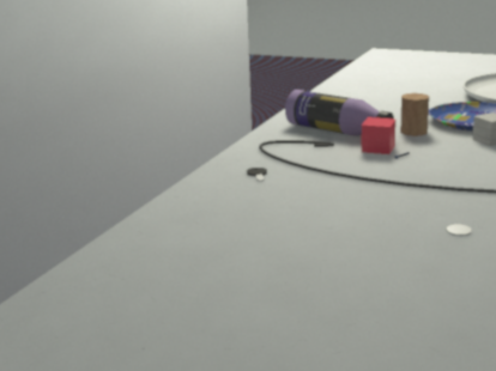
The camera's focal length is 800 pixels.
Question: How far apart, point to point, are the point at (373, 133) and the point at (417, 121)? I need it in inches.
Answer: 4 inches

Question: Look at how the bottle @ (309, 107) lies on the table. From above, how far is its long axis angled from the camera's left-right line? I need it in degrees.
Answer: 39°

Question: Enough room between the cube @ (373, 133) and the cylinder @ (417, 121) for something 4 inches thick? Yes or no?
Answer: No

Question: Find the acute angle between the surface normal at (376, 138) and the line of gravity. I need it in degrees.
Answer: 90°

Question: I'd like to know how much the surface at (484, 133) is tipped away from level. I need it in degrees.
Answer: 90°

